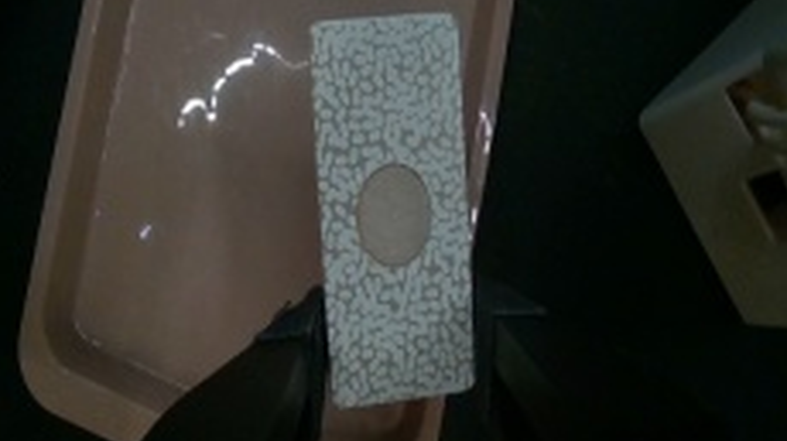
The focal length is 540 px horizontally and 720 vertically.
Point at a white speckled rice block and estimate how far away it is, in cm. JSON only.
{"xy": [388, 203], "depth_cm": 12.6}
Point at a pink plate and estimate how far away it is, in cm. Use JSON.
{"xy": [176, 223], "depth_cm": 20.9}
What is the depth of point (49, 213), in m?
0.193
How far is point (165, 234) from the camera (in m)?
0.208
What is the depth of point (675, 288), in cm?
21.2
